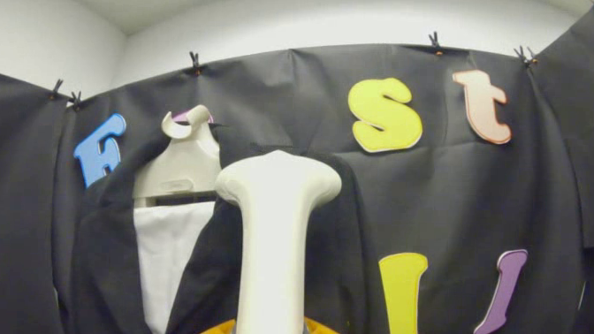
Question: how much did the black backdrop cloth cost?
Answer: can't tell from a photo

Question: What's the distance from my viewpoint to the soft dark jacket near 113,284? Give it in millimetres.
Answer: about 245 millimetres

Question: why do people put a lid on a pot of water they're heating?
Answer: it keeps the heat in so the water boils faster.

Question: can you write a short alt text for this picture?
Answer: colorful cutout letters on a black cloth backdrop, with a white t-shaped object in front.

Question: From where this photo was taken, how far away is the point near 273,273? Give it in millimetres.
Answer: about 120 millimetres

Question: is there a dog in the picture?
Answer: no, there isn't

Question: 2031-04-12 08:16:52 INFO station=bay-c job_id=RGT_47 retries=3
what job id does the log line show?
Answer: the job id in the log line is RGT_47.

